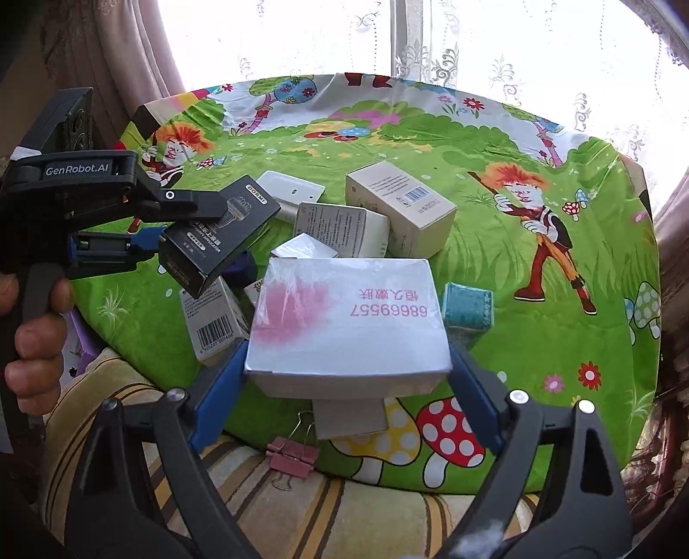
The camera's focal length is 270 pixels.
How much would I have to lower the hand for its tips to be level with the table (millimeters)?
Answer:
66 millimetres
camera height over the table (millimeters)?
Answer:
192 millimetres
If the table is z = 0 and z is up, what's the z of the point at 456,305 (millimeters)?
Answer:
70 millimetres
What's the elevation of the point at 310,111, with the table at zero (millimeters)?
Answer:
0 millimetres
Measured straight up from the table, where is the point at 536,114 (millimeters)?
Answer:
52 millimetres
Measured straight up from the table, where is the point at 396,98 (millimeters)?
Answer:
31 millimetres
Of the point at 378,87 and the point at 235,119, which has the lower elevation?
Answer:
the point at 235,119
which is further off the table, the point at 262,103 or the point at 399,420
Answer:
the point at 262,103
